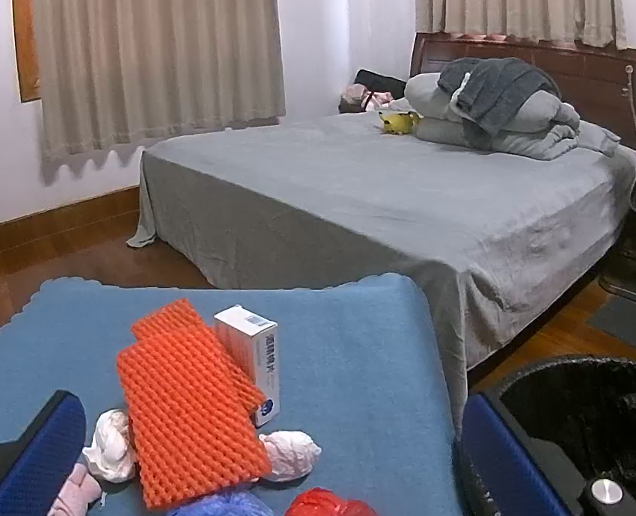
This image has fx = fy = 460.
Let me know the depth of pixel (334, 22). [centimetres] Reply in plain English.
Pixel (334, 22) sits 316.6 centimetres from the camera.

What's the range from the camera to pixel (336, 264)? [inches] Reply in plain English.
Pixel (336, 264) has a depth from the camera of 46.0 inches.

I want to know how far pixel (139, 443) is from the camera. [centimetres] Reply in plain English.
The camera is separated from pixel (139, 443) by 32.4 centimetres.

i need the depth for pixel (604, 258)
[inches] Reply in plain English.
In this image, the depth of pixel (604, 258) is roughly 73.7 inches.

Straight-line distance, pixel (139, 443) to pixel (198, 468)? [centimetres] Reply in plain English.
Taking depth into account, pixel (139, 443) and pixel (198, 468) are 5.5 centimetres apart.

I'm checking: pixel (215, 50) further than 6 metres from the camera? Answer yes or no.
no

